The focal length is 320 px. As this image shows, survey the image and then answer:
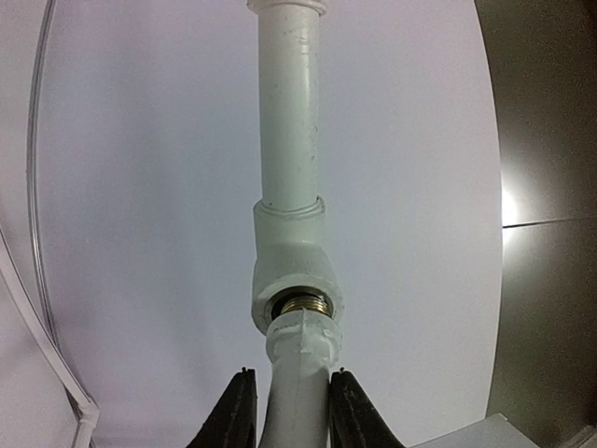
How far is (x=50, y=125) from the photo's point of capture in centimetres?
45.2

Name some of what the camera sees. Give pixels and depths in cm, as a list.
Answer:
- tee (291,271): 12.3 cm
- white faucet (298,373): 8.8 cm

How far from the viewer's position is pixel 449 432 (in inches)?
24.72

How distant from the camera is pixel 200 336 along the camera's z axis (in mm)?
521

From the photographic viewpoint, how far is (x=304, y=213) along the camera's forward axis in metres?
0.139

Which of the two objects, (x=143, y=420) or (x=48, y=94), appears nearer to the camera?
(x=48, y=94)

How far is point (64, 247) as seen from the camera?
18.54 inches

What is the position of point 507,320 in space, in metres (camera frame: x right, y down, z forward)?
(0.550, 0.244, 0.667)

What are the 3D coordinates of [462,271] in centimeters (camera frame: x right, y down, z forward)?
(35.4, 9.6, 60.0)

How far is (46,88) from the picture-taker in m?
0.443

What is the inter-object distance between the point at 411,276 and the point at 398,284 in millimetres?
31

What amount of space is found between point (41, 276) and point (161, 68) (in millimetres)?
427

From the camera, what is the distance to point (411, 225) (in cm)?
57.5

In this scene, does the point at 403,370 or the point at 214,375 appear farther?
the point at 403,370

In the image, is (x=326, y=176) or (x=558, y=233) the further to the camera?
(x=558, y=233)

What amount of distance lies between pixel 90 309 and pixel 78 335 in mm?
64

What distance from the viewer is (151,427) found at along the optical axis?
513 mm

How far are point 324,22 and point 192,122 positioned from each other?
12.18 inches
